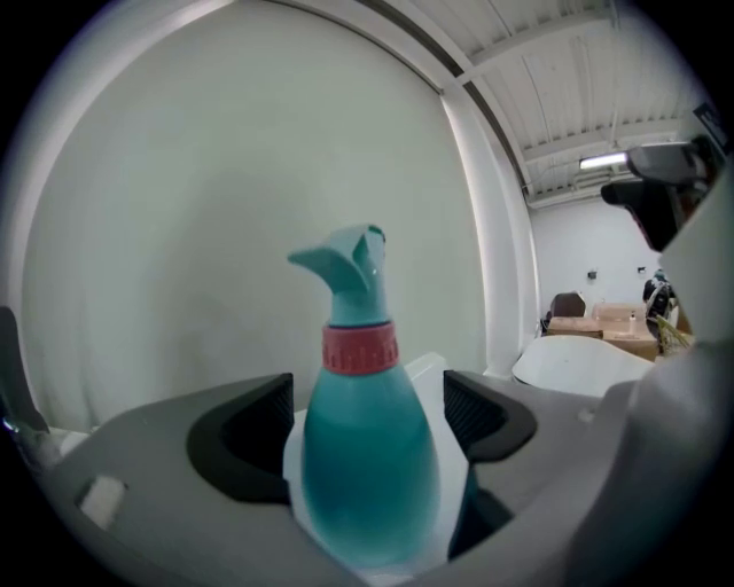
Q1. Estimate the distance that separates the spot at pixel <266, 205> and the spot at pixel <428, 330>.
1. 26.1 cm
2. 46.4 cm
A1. 2

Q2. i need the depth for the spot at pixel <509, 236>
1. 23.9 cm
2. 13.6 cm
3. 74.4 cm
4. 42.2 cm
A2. 3

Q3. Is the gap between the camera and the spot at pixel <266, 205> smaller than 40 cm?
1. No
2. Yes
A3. 2

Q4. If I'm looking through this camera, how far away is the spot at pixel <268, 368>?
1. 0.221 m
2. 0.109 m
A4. 1

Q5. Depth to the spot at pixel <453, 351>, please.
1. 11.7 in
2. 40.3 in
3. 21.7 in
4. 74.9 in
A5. 3

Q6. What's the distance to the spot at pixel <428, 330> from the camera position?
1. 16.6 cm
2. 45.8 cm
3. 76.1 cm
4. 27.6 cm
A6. 2

